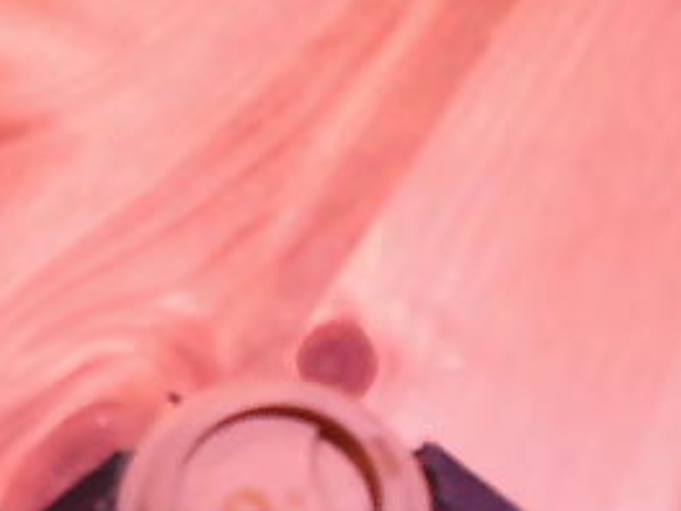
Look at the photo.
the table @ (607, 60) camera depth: 8.1 in
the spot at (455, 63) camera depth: 7.9 in
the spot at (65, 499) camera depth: 4.6 in
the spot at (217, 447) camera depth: 4.4 in
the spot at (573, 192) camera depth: 7.3 in
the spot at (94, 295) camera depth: 6.4 in
